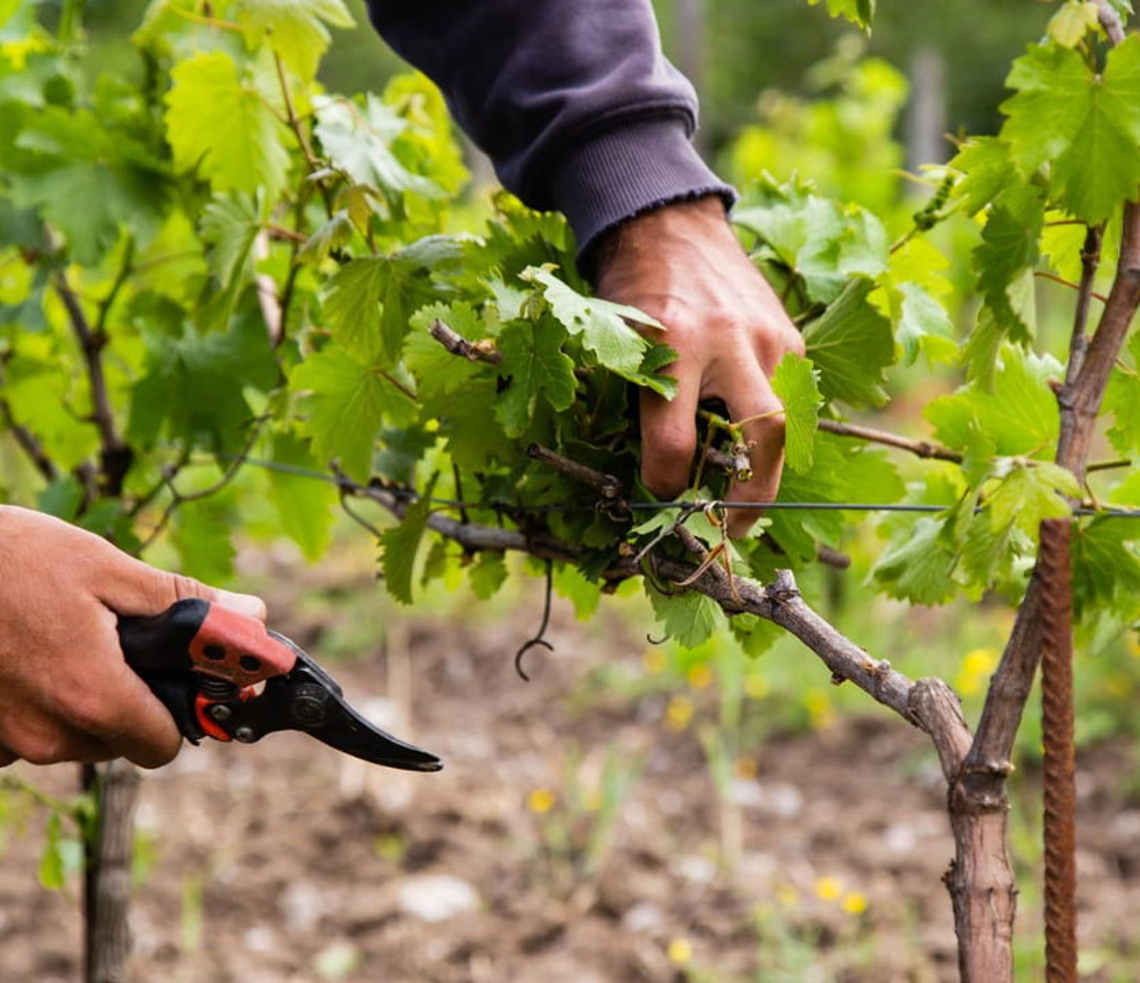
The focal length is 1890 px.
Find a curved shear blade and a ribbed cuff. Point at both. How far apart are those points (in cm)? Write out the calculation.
Curved shear blade: at (335, 717), depth ≈ 80.0 cm
Ribbed cuff: at (630, 176), depth ≈ 84.3 cm
Gap across the image ≈ 26.8 cm
Depth gap = 84.3 - 80.0 = 4.3 cm
Total distance = sqrt(gap across the image^2 + depth gap^2) = sqrt(26.8^2 + 4.3^2) = 27.1 cm
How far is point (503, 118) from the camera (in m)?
0.91
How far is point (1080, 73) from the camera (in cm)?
68.3
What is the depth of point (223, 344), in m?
1.04
